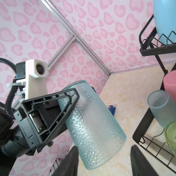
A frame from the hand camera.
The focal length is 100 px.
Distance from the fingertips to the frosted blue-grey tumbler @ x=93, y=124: 5.4 centimeters.
